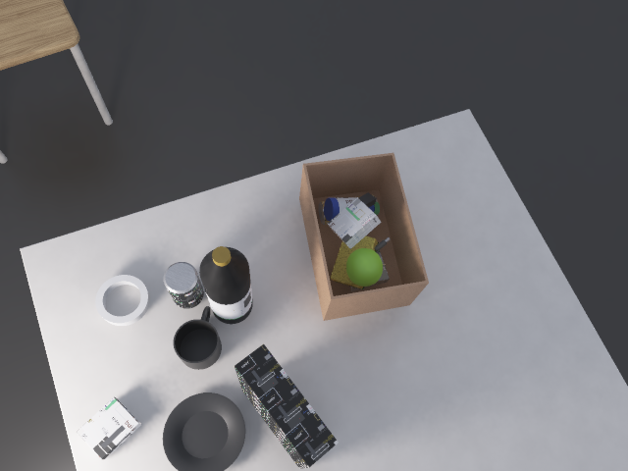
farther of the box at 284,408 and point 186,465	point 186,465
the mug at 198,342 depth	4.0 ft
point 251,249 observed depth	4.3 ft
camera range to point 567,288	4.4 ft
